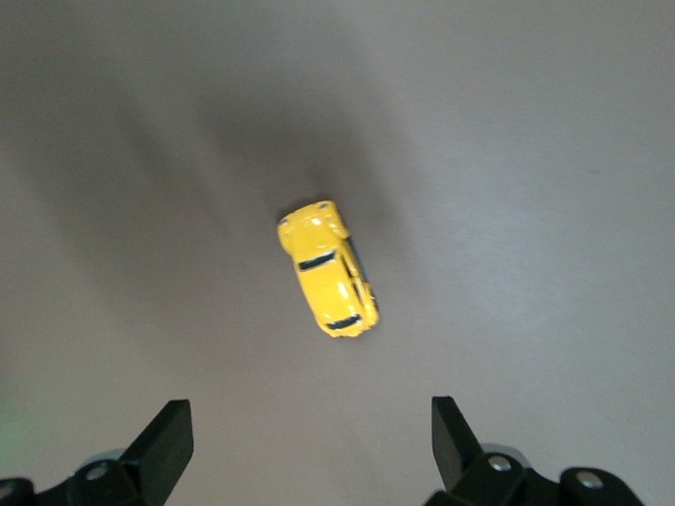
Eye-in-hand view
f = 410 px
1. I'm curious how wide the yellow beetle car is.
4.7cm
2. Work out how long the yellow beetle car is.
10.1cm
